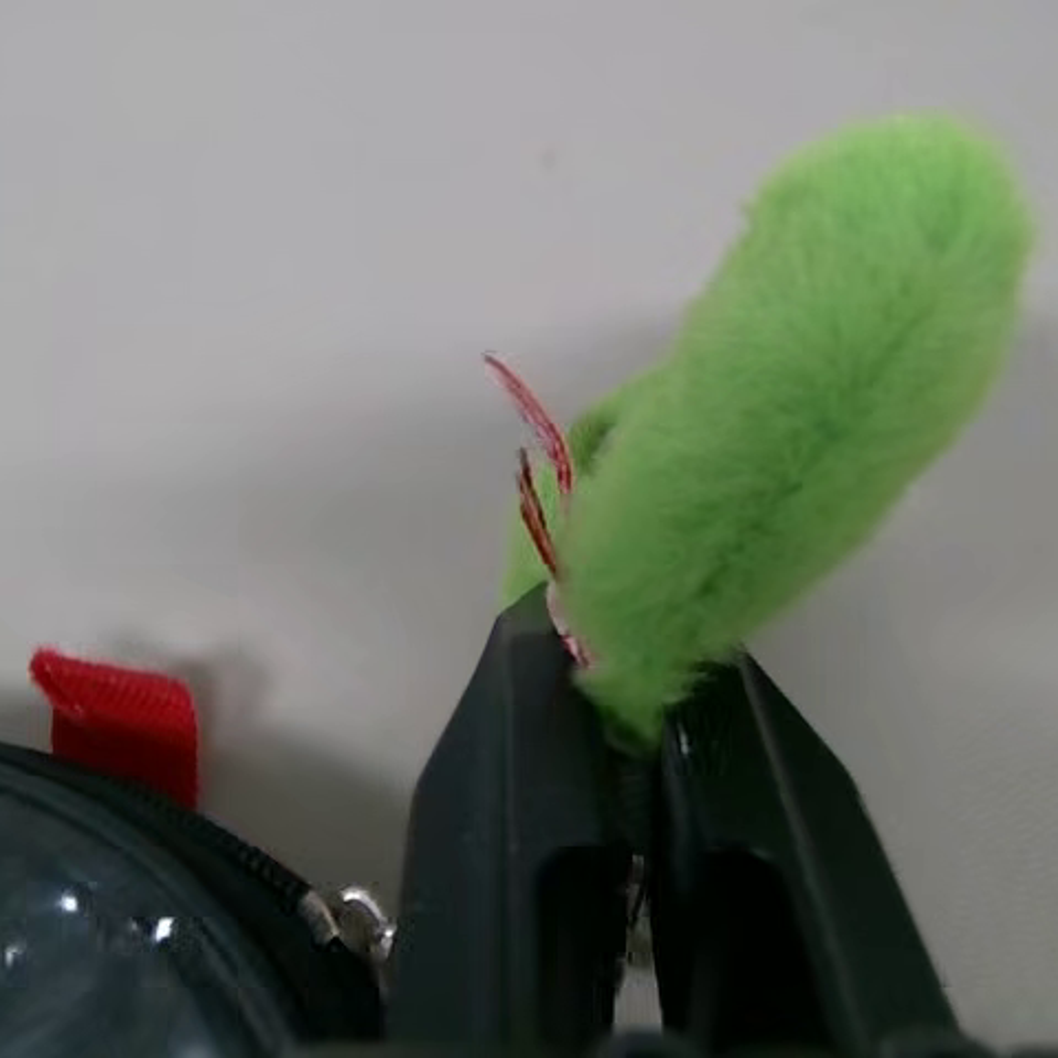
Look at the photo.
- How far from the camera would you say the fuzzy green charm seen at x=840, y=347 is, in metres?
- 0.060 metres
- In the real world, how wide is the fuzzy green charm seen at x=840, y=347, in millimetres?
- 20 millimetres
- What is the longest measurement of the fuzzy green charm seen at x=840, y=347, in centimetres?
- 4.9 centimetres
